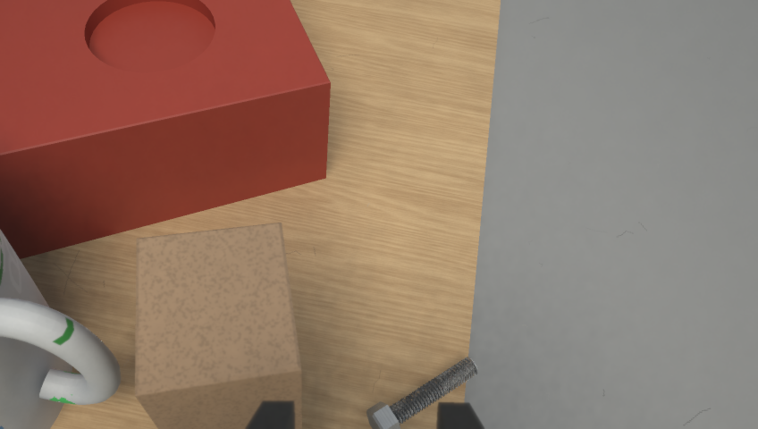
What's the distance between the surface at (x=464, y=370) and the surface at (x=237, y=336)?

11.9 centimetres

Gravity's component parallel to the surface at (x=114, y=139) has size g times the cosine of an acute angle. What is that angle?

0°

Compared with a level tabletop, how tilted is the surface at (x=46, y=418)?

87°

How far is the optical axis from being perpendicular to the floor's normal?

56°

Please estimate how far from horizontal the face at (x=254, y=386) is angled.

90°

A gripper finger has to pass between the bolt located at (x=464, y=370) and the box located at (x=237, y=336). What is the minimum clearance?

2.5 centimetres

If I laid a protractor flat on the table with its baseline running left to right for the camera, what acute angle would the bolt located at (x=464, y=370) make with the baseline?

33°

